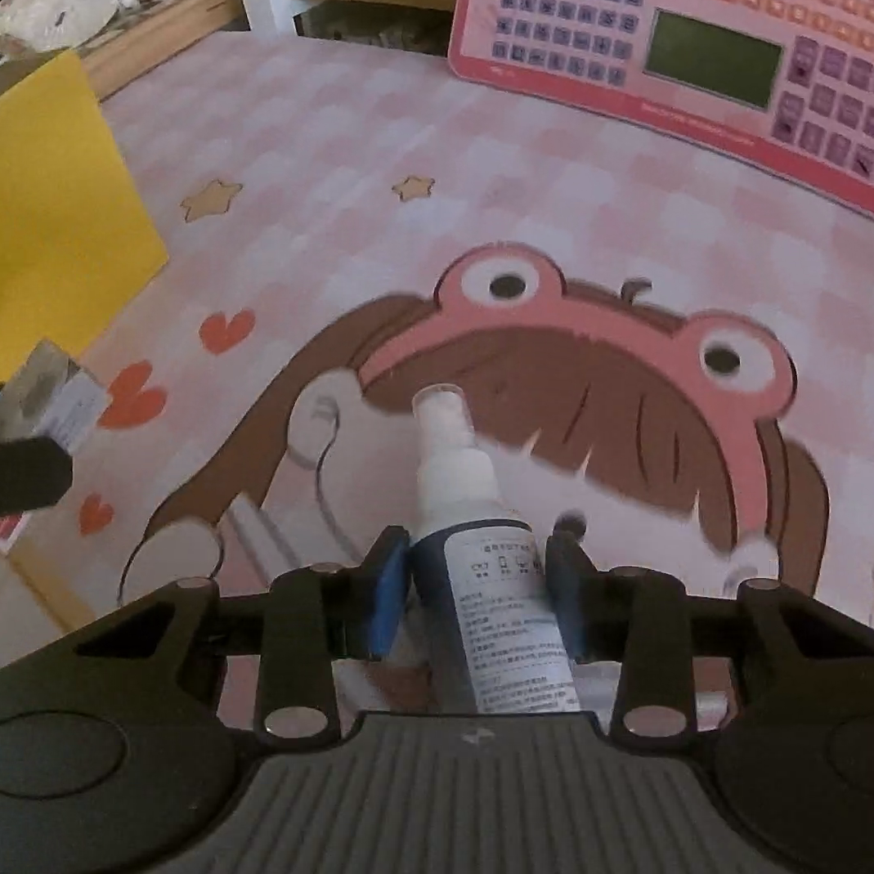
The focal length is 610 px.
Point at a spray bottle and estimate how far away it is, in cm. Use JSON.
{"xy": [492, 628], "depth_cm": 11.2}
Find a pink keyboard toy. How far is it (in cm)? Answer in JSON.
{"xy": [819, 19], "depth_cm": 22.1}
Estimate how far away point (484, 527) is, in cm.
12.3
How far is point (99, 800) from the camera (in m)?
0.040
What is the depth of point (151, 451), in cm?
20.4
